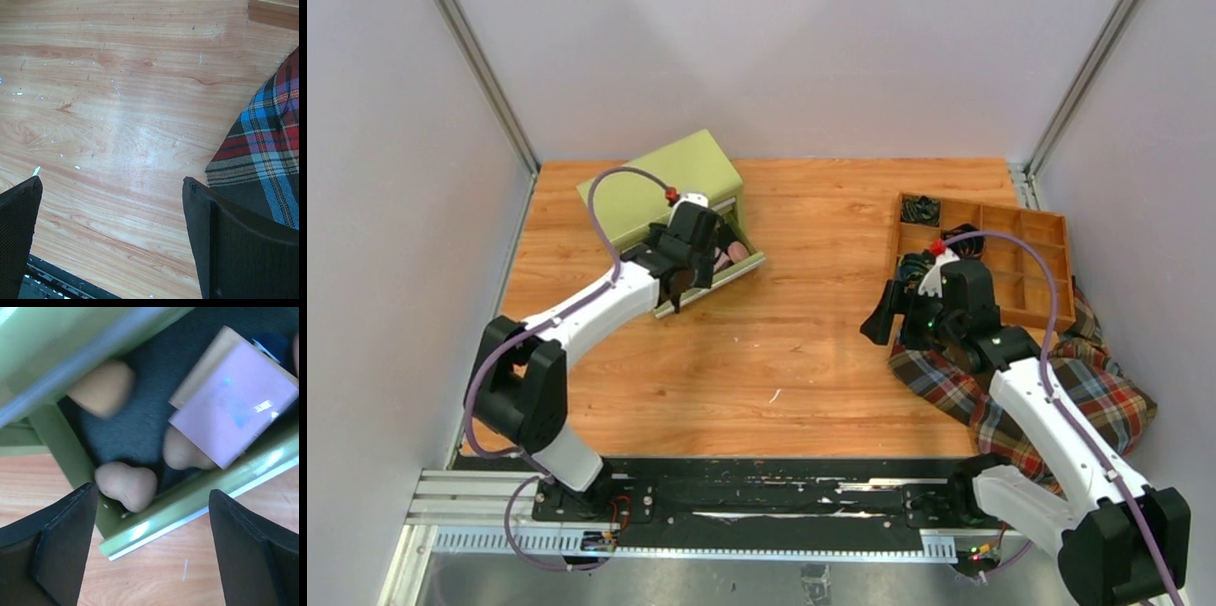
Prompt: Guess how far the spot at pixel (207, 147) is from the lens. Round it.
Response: Close to 10 inches.

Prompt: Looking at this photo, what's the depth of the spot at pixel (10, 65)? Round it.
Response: Estimated at 13 inches.

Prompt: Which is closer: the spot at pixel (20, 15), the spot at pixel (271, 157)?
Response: Closer: the spot at pixel (271, 157)

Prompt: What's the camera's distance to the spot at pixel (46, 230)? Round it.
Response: It's 13 inches away.

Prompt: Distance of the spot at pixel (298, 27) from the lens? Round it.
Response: Looks like 8 inches.

